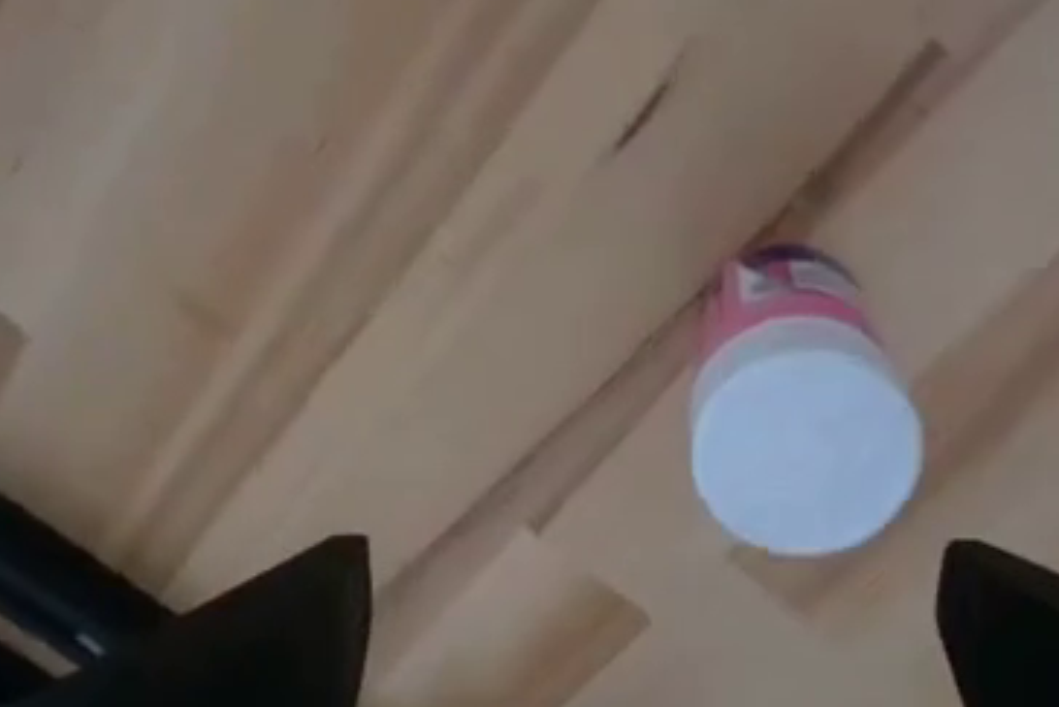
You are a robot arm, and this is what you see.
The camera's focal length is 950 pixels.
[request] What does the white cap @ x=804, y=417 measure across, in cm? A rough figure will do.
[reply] approx. 4 centimeters
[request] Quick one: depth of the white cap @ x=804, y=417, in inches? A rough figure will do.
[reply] approx. 6 inches
